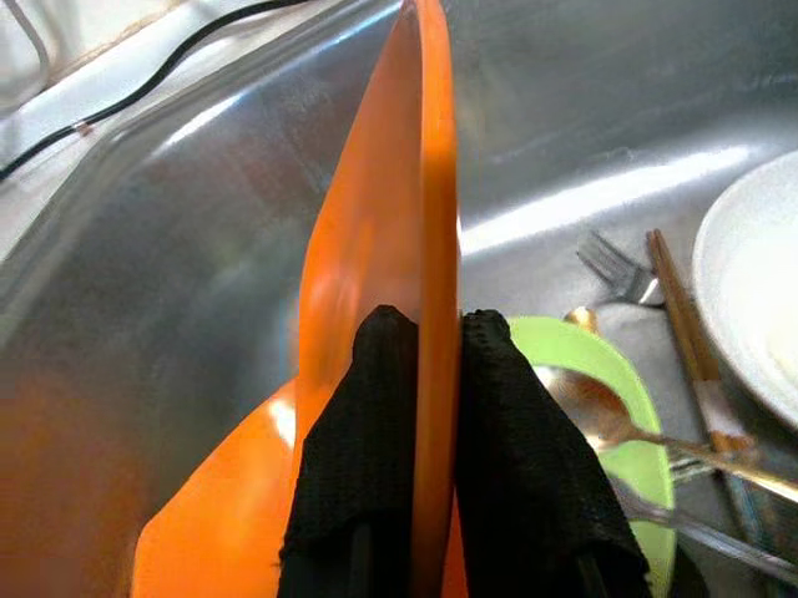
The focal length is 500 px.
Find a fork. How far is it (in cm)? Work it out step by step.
Location: (632, 283)
Endpoints: (577, 252), (657, 307)
Apparent size = √((657 − 577)² + (307 − 252)²) = 97 px
Physical size ≈ 5.7 cm
Distance = focal length × physical size / apparent size = 500 × 5.7 / 97 = 29.4 cm
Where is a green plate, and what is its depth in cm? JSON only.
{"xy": [550, 341], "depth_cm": 25.9}
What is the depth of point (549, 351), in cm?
25.4
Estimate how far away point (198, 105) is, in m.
0.288
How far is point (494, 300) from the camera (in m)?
0.314
